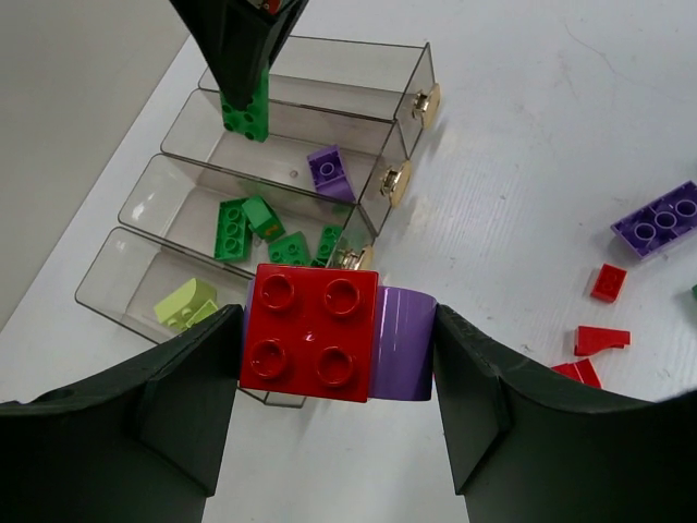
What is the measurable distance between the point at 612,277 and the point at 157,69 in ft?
1.825

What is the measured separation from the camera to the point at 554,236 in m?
0.336

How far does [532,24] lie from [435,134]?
14.9 cm

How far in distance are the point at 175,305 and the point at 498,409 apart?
35.1 centimetres

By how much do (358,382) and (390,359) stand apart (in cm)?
1.7

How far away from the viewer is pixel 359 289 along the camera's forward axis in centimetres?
10.5

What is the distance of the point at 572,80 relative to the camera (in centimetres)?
37.9

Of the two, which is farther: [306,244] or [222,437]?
[306,244]

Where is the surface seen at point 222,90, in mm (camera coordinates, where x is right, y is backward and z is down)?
(-78, -256, -107)

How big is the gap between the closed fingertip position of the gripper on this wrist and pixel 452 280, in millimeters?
217

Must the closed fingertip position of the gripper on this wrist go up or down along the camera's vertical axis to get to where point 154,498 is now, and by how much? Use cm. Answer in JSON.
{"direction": "down", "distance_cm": 2.8}

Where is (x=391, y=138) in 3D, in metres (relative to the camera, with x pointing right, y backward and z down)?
(0.032, -0.340, -0.103)

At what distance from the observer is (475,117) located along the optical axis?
0.394m

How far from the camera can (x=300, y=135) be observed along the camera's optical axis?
43.5 cm

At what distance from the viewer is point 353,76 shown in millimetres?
444

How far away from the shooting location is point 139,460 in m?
0.076

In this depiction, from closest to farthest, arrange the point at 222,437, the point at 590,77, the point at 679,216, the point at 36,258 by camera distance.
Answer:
the point at 222,437, the point at 679,216, the point at 590,77, the point at 36,258

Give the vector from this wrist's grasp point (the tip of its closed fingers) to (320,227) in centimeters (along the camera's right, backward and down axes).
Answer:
(-2.3, -24.7, -5.4)

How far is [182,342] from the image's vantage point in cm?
10.7

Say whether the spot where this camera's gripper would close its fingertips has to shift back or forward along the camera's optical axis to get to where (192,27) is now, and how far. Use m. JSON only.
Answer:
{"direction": "forward", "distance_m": 0.076}

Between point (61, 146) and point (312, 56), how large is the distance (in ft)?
0.961

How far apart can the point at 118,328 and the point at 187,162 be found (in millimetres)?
182

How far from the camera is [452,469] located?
0.116m

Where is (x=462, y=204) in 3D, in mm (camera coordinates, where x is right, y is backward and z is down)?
(96, -368, -55)

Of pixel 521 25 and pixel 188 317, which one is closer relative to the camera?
pixel 188 317

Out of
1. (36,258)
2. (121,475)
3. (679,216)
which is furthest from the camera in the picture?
(36,258)
